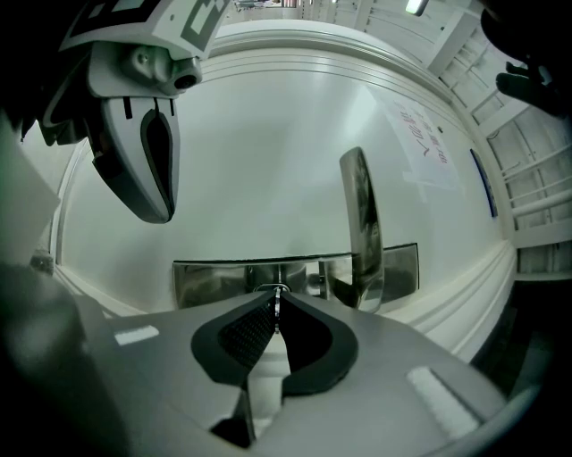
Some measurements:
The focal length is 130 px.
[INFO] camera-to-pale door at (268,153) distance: 17.2 cm
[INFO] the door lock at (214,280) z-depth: 13.4 cm
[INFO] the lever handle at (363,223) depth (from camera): 9.0 cm
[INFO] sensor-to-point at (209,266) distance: 13.9 cm
